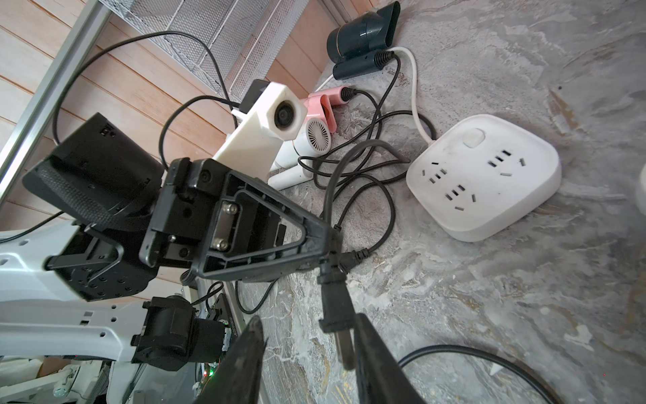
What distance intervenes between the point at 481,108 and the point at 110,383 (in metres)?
1.143

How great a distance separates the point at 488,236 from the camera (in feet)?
0.650

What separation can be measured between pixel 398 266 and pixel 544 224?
0.124 meters

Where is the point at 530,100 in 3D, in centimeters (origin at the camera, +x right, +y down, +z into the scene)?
(21.9, -9.1, 22.3)

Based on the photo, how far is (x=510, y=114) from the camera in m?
0.230

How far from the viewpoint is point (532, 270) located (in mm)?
174

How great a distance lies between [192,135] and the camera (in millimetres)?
562

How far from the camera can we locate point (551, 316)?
158mm

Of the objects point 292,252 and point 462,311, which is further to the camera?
point 462,311

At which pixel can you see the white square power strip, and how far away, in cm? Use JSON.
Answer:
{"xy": [483, 175], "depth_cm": 19.8}

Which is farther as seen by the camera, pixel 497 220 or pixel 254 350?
pixel 497 220

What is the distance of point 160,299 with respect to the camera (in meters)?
0.349

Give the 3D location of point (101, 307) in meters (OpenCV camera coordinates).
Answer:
(-0.275, 0.134, 0.298)

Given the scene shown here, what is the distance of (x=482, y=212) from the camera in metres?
0.187

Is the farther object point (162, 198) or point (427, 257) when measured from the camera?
point (427, 257)

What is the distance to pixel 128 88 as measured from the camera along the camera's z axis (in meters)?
0.484

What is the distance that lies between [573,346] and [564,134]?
15.6 cm

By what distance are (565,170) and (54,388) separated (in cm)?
163.6
